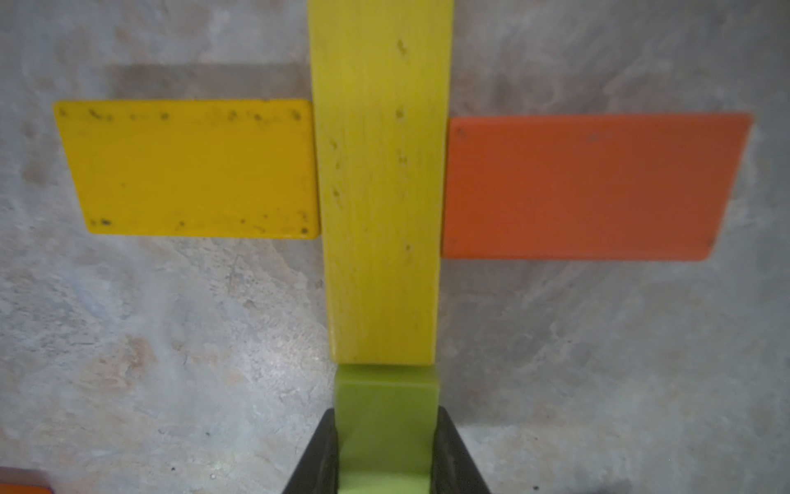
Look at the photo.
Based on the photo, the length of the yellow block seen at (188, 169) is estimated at 0.061m.
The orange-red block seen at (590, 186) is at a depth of 0.061m.
